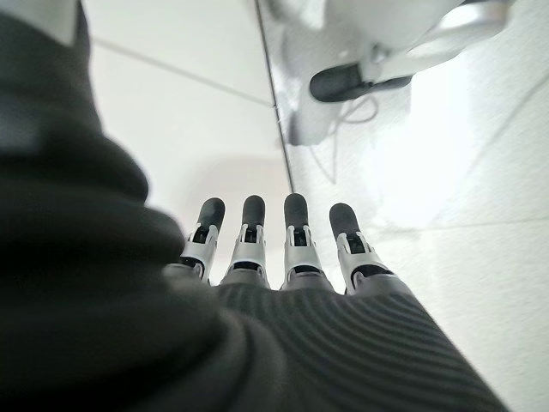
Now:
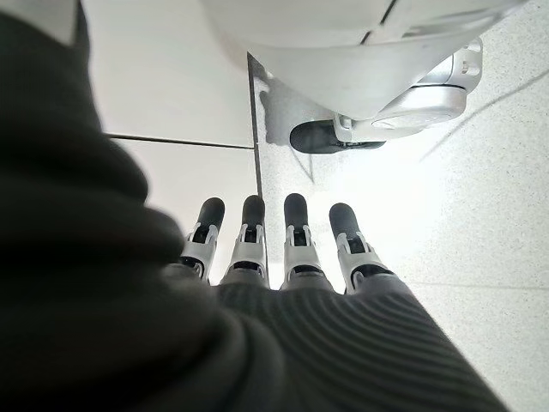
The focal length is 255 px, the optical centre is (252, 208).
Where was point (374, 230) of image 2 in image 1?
[411, 176]
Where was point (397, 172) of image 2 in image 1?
[430, 107]
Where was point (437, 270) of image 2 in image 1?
[488, 210]
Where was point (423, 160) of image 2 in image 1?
[457, 89]
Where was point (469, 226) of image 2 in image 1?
[520, 154]
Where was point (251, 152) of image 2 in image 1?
[269, 109]
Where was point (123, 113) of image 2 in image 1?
[134, 36]
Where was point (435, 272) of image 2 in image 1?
[486, 212]
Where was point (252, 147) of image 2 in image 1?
[269, 104]
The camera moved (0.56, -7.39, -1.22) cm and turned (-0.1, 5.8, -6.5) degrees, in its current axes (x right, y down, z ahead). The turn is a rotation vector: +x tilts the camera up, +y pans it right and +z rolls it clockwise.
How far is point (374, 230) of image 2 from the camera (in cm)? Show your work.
Same point in image 1: (411, 176)
Lens distortion: small
Corrected for the turn = (411, 176) rotated by (0.1, -5.8, 6.5) degrees = (380, 193)
Parallax in y = 193 - 230 = -37 px
Pixels from centre = 193 - 208 = -15 px
Depth = (focal length * move down - pixels from centre * move ahead) / parallax = (255 * (-7.39) - (-15) * (-1.22)) / (-37) = (-1884.45 - 18.3) / (-37) = -1902.75 / (-37) = 51.4 cm
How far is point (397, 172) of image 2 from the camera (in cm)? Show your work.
Same point in image 1: (430, 107)
Lens distortion: small
Corrected for the turn = (430, 107) rotated by (0.1, -5.8, 6.5) degrees = (404, 131)
Parallax in y = 131 - 172 = -41 px
Pixels from centre = 131 - 208 = -77 px
Depth = (focal length * move down - pixels from centre * move ahead) / parallax = (255 * (-7.39) - (-77) * (-1.22)) / (-41) = (-1884.45 - 93.94) / (-41) = -1978.39 / (-41) = 48.3 cm
